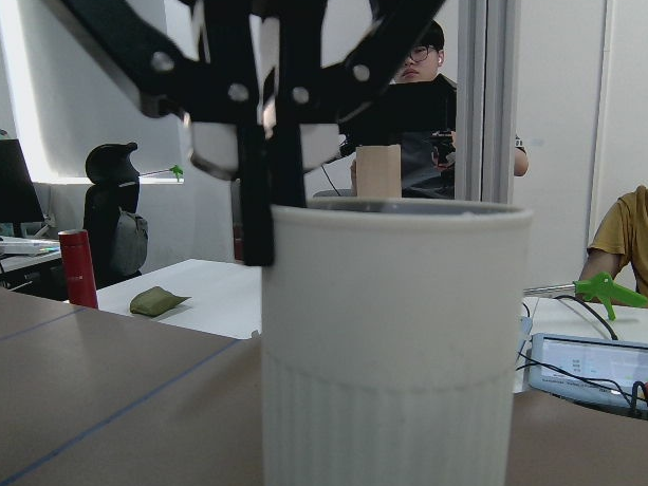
- Depth-wise, the spot at x=237, y=134 or the spot at x=584, y=81: which comes first?
= spot at x=237, y=134
- Tell me the distance between the camera and the cup at x=392, y=340. I need it in millimeters. Number only.
= 115
- Calculate the distance from the spot at x=477, y=295 to the spot at x=622, y=29. I need it in millimeters. Number only.
= 2448
